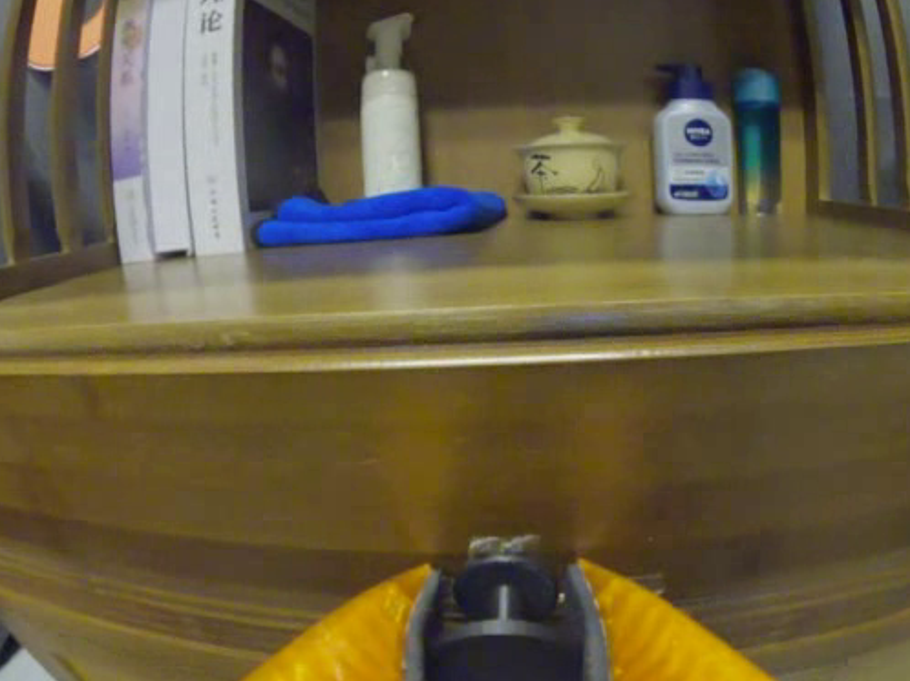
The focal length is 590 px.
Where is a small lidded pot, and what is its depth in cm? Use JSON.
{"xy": [571, 165], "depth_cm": 38.0}
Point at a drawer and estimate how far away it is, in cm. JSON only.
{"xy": [516, 475], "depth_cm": 13.2}
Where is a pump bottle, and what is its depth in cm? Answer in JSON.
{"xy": [391, 112], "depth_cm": 39.9}
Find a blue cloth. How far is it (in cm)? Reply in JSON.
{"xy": [382, 216], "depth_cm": 33.3}
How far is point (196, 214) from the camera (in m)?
0.32
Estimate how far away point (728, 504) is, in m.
0.14
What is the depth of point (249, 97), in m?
0.32
